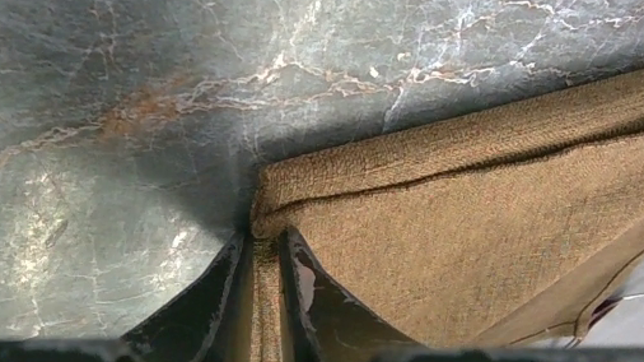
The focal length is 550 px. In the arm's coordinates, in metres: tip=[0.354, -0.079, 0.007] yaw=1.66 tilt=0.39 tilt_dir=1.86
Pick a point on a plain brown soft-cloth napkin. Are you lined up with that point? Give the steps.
Plain brown soft-cloth napkin: pixel (480, 218)
Where the gripper would land: (260, 230)
Gap right in the image ≈ 0.073 m
Gap up in the image ≈ -0.020 m, after correcting for the viewing angle (in raw pixels, the point is above the landing spot)
Image right, in the arm's axes = (cos(yaw), sin(yaw)) = (cos(1.66), sin(1.66)) = (-0.089, 0.996)
Image up, in the arm's axes = (-sin(yaw), cos(yaw)) = (-0.996, -0.089)
Move = gap right × image right + gap up × image up = 0.073 × (-0.089, 0.996) + (-0.020) × (-0.996, -0.089) = (0.013, 0.074) m
Goal = tip + move = (0.354, -0.079) + (0.013, 0.074) = (0.367, -0.005) m
Distance to move = √(0.013² + 0.074²) = 0.075 m
Lined up (within 0.02 m)? 0.075 ≥ 0.02, so no
